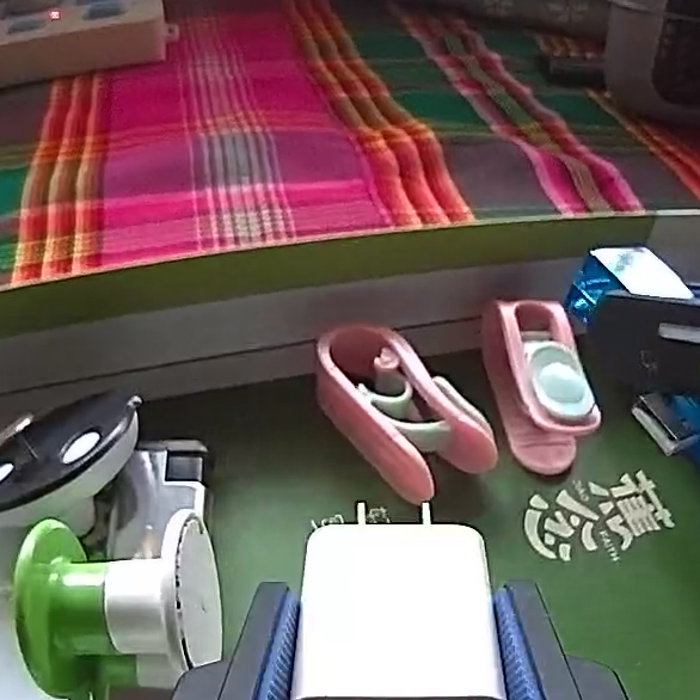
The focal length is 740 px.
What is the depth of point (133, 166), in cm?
25.2
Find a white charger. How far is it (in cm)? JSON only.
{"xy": [394, 671], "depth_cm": 10.4}
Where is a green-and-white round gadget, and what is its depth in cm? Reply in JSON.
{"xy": [96, 627], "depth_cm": 11.6}
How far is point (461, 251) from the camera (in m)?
0.193
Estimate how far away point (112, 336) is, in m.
0.175
